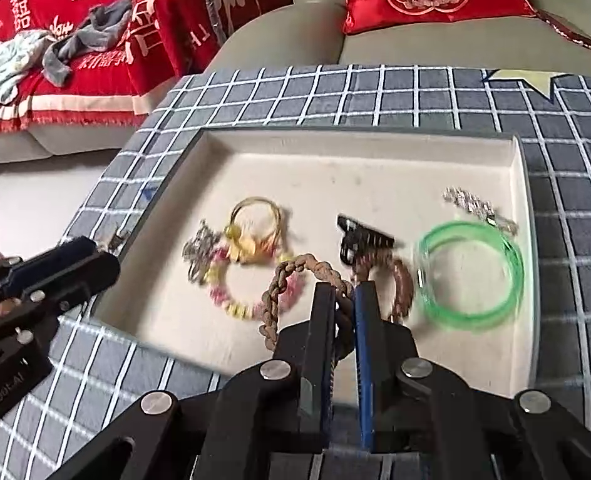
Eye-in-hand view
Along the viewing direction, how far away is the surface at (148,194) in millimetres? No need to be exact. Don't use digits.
Three hundred eighty-one millimetres
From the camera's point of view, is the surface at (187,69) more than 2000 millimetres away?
No
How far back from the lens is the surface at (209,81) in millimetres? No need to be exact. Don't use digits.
Four hundred ninety-four millimetres
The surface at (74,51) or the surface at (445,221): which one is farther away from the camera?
The surface at (74,51)
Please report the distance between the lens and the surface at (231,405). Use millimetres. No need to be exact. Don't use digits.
Sixty-eight millimetres
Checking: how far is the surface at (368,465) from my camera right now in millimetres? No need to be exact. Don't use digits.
One hundred eighty-nine millimetres
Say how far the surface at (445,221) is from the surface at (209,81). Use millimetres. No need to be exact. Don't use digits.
Three hundred eighty-five millimetres
